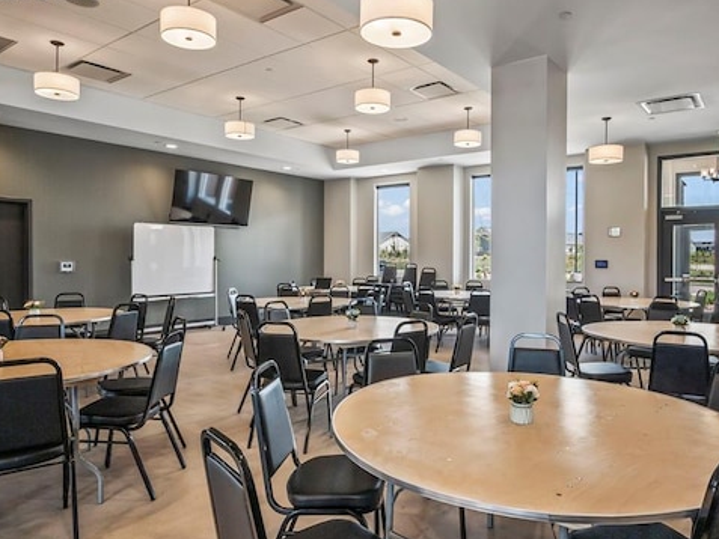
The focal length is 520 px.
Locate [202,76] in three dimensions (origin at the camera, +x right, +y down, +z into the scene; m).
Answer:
(-1.93, -2.40, 6.57)

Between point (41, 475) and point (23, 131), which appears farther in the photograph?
point (23, 131)

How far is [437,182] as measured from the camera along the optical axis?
34.8 feet

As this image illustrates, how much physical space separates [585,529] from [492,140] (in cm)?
384

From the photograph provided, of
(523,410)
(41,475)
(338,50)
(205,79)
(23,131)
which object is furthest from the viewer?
(23,131)

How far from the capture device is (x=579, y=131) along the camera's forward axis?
757 cm

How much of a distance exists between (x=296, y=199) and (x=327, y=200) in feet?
2.88

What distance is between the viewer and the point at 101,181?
8806 mm

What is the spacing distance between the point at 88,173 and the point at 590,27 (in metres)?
7.74

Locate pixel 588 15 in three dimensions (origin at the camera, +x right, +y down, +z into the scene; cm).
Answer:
(174, -193, 380)

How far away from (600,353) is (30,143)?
8848mm

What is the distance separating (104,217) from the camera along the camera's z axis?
884cm

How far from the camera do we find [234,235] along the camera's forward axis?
10.7 m

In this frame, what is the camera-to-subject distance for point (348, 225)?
39.8 ft

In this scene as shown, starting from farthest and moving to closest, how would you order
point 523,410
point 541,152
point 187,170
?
point 187,170
point 541,152
point 523,410

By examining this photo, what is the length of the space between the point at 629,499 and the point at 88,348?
3.45 meters

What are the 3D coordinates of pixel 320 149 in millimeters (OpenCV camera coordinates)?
(-792, -2490, 10822)

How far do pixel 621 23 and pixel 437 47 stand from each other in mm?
1483

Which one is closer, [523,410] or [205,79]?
[523,410]

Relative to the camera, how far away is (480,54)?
4597 millimetres

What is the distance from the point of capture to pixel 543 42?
4.31 m

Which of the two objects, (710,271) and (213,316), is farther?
(213,316)

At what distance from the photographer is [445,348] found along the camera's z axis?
782 centimetres
